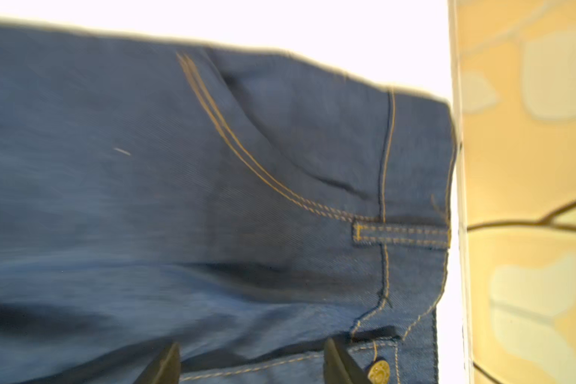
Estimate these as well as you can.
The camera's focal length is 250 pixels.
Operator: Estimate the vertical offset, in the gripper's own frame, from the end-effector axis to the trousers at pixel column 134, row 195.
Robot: up 3.3 centimeters
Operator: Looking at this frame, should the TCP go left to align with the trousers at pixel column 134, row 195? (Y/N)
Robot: Y
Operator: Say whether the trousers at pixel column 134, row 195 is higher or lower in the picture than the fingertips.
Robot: higher
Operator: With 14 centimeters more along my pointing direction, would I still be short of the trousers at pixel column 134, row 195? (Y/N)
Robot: N
